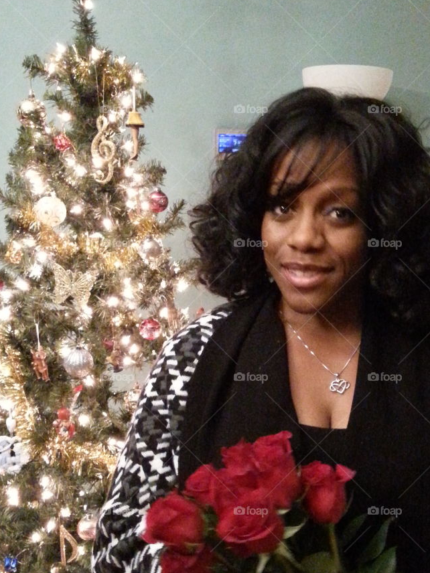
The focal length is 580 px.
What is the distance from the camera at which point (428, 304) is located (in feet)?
2.75

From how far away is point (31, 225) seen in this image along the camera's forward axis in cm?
155

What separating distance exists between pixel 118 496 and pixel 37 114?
112 cm

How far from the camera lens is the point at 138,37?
2.23 m

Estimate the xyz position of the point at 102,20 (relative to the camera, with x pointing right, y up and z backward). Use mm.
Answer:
(-401, 951, -2202)

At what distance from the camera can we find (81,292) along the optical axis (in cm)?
154

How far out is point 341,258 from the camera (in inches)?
29.9

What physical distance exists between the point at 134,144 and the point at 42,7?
91 centimetres

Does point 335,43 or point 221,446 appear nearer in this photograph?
point 221,446

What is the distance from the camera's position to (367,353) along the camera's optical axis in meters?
0.81

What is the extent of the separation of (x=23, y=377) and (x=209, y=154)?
1203 millimetres

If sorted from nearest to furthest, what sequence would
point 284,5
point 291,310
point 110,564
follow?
point 110,564, point 291,310, point 284,5

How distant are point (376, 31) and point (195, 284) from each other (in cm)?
168

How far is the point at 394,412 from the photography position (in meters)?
0.77

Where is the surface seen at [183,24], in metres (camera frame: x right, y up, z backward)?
(-0.11, 0.96, -2.25)

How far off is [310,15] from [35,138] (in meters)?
1.32

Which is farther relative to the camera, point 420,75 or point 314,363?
point 420,75

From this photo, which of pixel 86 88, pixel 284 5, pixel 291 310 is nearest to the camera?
pixel 291 310

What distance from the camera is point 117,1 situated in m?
2.20

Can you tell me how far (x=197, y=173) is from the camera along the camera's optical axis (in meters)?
2.34

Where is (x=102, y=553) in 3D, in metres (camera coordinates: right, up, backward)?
(-0.15, -0.35, -0.73)

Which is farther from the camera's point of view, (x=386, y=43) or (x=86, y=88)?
(x=386, y=43)

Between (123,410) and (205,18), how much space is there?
150 centimetres
